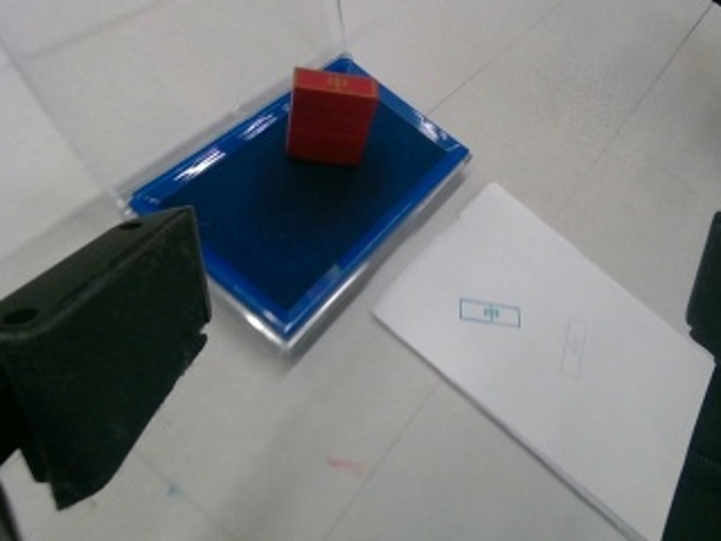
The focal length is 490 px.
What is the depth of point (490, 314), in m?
0.224
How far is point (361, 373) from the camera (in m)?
0.194
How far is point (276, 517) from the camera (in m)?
0.163
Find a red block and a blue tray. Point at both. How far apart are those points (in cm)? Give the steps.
Red block: at (332, 95), depth ≈ 18.5 cm
Blue tray: at (300, 219), depth ≈ 20.3 cm
Offset across the image ≈ 4.8 cm
Depth offset = 20.3 - 18.5 = 1.8 cm
Straight-line distance = √(offset across the image² + depth offset²) = √(4.8² + 1.8²) = 5.1 cm
